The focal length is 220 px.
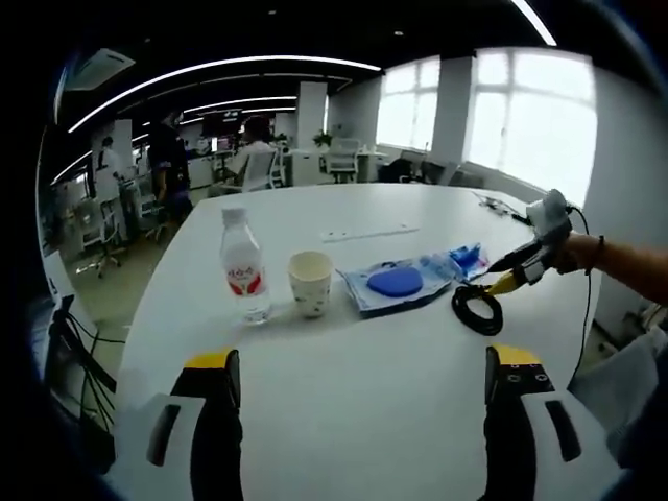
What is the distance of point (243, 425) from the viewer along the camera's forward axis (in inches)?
6.52

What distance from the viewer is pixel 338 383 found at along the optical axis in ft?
0.77

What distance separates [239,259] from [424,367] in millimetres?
270

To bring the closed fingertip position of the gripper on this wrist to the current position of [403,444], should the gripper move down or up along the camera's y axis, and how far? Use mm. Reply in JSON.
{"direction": "down", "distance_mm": 146}

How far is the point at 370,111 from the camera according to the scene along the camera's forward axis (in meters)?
4.14

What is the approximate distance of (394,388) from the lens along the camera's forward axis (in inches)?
9.06

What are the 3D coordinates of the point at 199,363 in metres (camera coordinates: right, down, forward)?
(-0.071, 0.048, 0.073)

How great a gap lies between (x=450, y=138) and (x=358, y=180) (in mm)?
1620

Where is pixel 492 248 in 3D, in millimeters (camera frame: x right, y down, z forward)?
(419, -26, 587)

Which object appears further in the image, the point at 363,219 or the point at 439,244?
the point at 363,219

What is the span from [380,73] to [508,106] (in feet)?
10.25

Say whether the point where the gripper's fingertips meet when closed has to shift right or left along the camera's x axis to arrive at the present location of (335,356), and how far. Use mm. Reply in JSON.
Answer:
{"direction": "left", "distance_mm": 24}

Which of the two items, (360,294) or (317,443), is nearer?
(317,443)

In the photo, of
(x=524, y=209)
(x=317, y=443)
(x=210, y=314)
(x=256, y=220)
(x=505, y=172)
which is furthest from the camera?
(x=505, y=172)

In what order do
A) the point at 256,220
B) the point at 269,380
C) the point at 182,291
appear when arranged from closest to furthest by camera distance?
the point at 269,380 → the point at 182,291 → the point at 256,220

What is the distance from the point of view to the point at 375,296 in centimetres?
36.9

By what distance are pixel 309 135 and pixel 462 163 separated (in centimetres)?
401.6

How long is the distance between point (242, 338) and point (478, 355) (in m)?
0.35

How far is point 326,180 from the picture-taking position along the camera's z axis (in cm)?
317.5

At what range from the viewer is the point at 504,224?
32.02 inches

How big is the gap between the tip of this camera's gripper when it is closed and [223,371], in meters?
0.07

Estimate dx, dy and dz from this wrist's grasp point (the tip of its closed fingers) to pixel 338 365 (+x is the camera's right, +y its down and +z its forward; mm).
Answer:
(-19, 87, 132)

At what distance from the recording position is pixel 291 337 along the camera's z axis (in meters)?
0.29

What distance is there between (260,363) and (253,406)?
0.06 metres

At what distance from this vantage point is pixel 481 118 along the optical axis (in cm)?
207.9

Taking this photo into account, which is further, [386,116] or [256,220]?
[386,116]

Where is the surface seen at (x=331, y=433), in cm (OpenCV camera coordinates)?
(-2.5, 18.4, 17.6)
